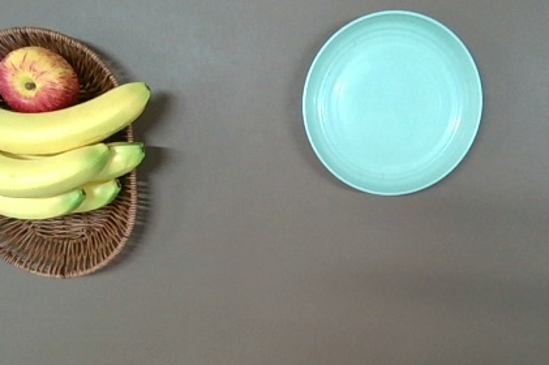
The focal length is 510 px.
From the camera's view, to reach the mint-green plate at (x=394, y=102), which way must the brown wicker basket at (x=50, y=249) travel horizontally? right
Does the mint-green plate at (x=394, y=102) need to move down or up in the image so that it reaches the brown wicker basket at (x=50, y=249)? down
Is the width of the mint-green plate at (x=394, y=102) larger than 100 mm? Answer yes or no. yes
